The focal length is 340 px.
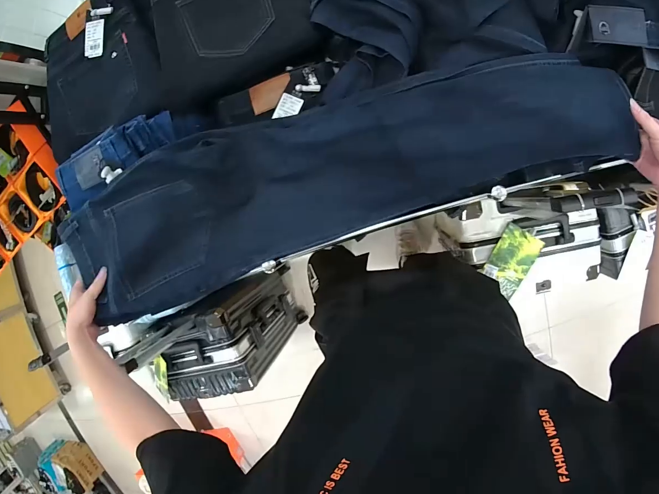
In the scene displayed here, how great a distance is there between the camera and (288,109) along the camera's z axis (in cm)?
57.2

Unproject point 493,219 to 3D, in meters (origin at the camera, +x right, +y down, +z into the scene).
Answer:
(0.368, -0.068, 0.707)

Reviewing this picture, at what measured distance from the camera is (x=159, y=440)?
34.9 centimetres

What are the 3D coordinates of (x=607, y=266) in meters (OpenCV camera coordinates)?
(0.730, 0.035, 0.683)

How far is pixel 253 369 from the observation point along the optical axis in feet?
3.074

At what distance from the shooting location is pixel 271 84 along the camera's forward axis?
0.563 meters

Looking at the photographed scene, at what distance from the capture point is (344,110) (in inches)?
18.44

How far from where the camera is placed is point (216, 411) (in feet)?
5.579

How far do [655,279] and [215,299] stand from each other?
1242mm

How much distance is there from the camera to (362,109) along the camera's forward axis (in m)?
0.455

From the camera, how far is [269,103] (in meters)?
0.570

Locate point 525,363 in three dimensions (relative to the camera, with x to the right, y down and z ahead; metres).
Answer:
(0.175, 0.104, 0.256)

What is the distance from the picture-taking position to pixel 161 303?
20.29 inches

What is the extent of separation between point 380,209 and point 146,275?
1.277 feet

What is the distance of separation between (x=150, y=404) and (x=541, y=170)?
683 mm

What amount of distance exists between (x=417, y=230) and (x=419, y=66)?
0.904 metres
